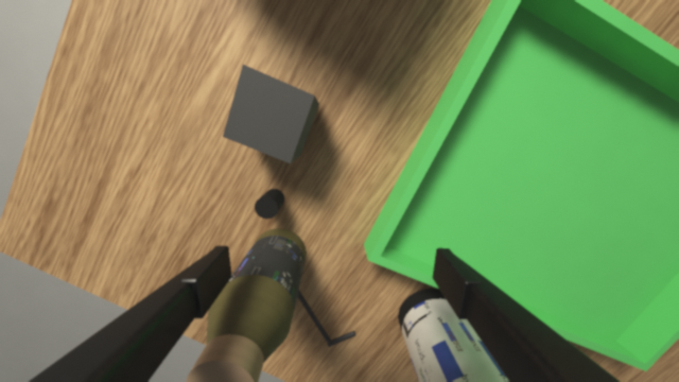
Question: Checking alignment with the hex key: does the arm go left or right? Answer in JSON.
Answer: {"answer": "left"}

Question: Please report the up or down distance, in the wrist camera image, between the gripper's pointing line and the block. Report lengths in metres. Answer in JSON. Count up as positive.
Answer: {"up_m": 0.076}

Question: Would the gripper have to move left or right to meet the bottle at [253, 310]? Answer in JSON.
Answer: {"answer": "left"}

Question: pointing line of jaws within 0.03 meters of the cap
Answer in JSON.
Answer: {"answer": false}

